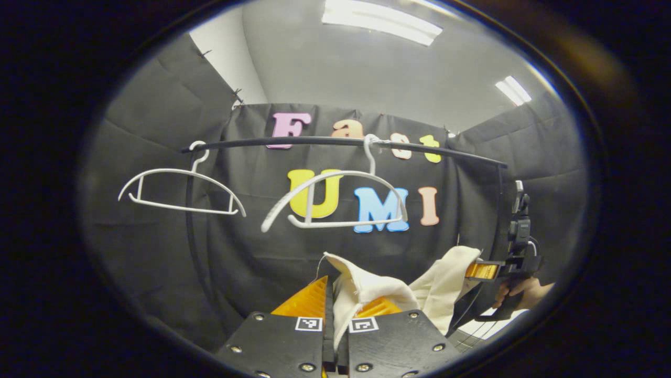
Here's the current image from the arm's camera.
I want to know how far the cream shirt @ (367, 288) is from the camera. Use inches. Depth: 3.8 in.
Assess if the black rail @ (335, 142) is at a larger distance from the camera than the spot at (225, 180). no
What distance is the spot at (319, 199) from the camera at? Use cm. It's 99.7 cm away.
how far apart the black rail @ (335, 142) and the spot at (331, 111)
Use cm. About 104.1 cm apart.
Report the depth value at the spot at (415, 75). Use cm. Roughly 152.2 cm from the viewpoint.
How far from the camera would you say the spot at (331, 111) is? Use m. About 1.191 m.
